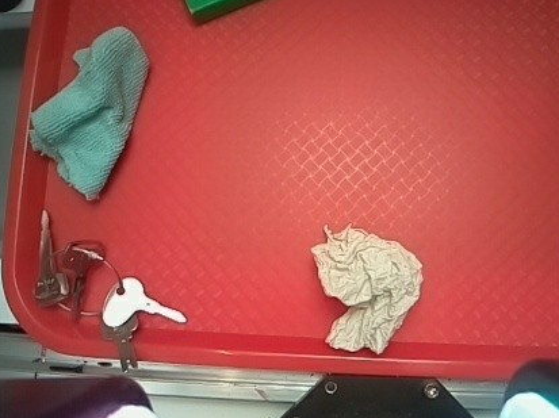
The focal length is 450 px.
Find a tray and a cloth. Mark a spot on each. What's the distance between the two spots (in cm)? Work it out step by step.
Tray: at (510, 115), depth ≈ 29.8 cm
Cloth: at (95, 108), depth ≈ 27.1 cm
Difference in the image plane ≈ 26.9 cm
Depth difference = 29.8 - 27.1 = 2.7 cm
Total distance = sqrt(difference in the image plane^2 + depth difference^2) = sqrt(26.9^2 + 2.7^2) = 27.0 cm
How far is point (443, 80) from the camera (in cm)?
30.0
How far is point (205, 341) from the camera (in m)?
0.279
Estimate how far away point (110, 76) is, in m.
0.273
